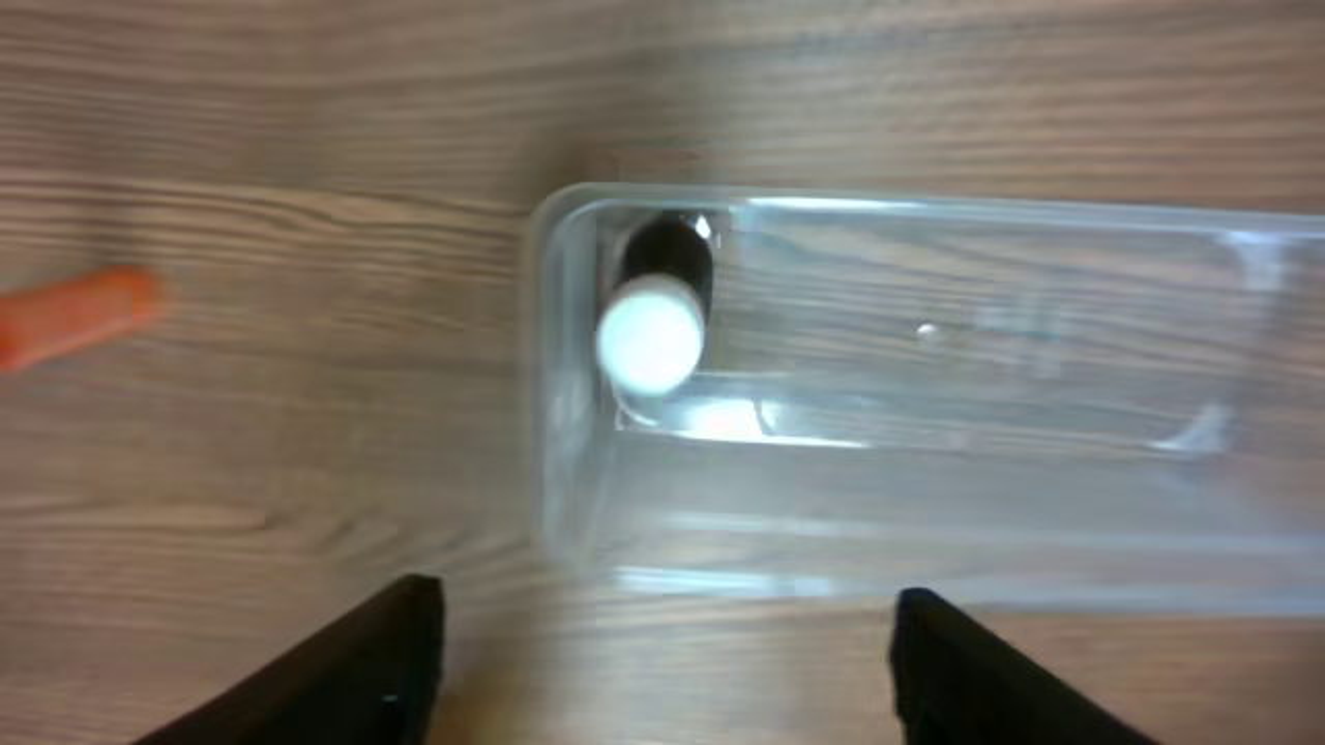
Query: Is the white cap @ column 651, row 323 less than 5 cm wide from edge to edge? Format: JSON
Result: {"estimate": true}
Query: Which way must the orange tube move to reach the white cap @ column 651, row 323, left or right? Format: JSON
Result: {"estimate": "right"}
